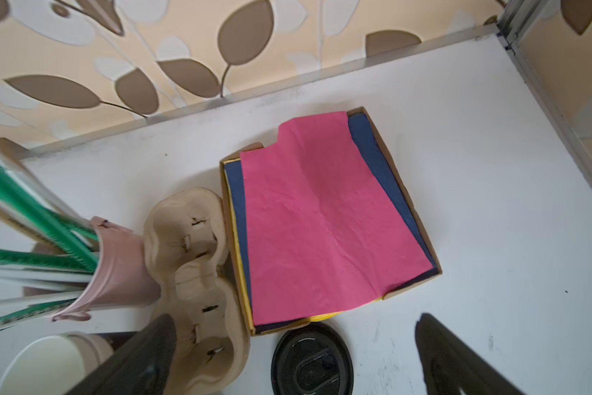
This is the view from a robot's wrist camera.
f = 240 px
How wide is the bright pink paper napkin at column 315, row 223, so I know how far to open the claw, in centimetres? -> 17.5
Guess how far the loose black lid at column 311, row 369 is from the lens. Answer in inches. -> 10.2
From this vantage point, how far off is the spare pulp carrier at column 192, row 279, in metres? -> 0.283
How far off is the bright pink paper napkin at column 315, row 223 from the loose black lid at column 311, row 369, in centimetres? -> 14.4
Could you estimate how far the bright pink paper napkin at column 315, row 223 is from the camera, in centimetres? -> 27.8
